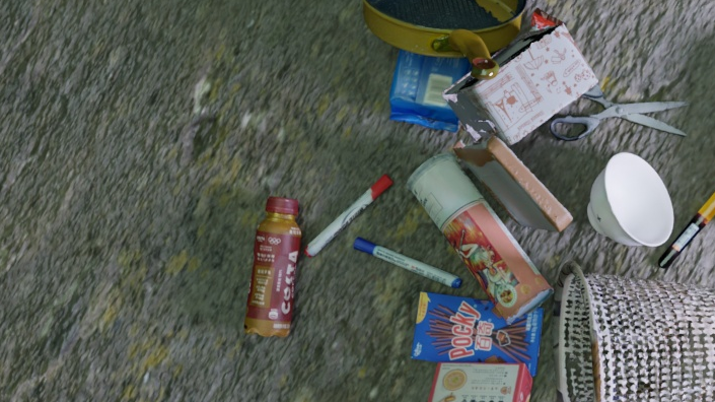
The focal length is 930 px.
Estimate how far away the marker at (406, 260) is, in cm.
117.7
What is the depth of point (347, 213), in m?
1.18
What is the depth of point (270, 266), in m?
1.15
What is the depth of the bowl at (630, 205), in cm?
111.5
